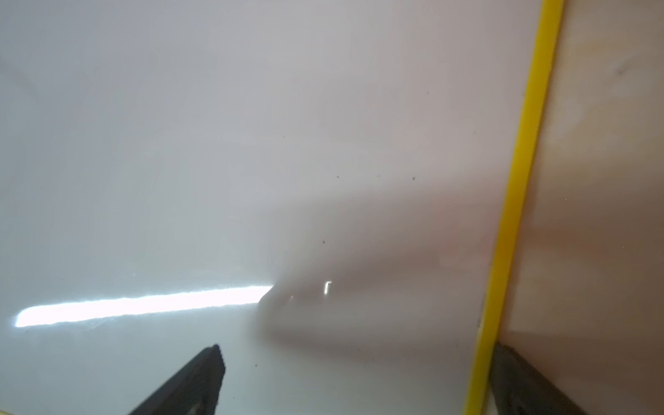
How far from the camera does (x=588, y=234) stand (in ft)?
0.251

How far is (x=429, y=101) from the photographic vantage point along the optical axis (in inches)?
3.50

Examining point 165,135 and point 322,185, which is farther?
point 165,135

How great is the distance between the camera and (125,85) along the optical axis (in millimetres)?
129

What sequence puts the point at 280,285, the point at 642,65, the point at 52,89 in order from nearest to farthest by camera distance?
the point at 642,65 → the point at 280,285 → the point at 52,89

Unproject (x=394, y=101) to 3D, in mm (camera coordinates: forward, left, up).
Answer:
(92, -21, 33)

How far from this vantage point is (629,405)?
7.1 cm

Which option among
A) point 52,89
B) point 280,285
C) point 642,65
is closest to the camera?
point 642,65

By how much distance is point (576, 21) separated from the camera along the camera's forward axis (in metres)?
0.077

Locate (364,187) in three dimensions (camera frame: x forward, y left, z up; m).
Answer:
(0.097, -0.012, 0.006)

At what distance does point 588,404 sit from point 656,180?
62 mm

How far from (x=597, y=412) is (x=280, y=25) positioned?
0.152 m

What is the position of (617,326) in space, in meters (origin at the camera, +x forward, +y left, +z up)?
(0.072, -0.079, -0.031)

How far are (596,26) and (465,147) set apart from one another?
0.046 m

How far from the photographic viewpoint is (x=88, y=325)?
14.5 cm

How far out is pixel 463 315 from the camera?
0.318ft

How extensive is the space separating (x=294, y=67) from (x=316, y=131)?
2.3cm

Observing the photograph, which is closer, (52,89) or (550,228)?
(550,228)

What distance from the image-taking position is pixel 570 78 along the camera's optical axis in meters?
0.078

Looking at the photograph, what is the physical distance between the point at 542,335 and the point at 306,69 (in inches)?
4.45

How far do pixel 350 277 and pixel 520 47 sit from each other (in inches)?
3.52

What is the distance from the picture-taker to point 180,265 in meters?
0.125

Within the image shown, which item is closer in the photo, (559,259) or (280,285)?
(559,259)
